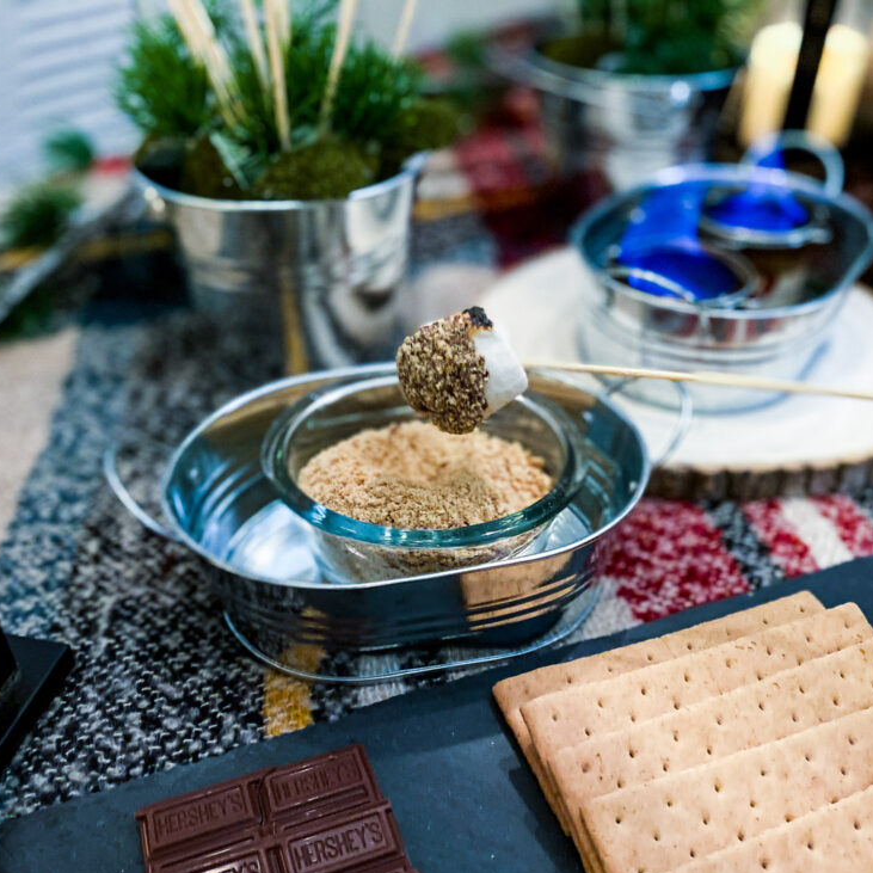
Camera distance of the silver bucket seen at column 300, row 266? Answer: 21.8 in
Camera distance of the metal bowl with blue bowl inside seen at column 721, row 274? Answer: 22.9 in
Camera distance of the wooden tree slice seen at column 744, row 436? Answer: 21.7 in
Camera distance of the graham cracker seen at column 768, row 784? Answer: 16.1 in
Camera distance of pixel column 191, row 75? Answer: 22.1 in
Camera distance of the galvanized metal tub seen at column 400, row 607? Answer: 17.4 in
